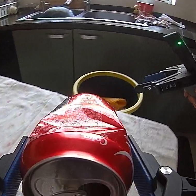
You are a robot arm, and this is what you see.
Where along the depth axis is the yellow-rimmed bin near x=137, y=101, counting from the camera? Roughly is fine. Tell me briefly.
Estimated at 53 centimetres.
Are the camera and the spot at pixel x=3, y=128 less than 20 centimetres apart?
no
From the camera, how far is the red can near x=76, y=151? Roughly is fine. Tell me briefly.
Estimated at 8 centimetres.
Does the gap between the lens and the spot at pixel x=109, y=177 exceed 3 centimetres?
yes
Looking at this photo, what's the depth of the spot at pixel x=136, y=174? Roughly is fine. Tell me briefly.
Somewhere near 9 centimetres.
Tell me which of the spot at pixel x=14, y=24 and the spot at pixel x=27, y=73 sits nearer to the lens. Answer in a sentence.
The spot at pixel x=14, y=24 is closer.
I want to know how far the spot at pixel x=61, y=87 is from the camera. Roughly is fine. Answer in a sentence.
It's 107 centimetres away.
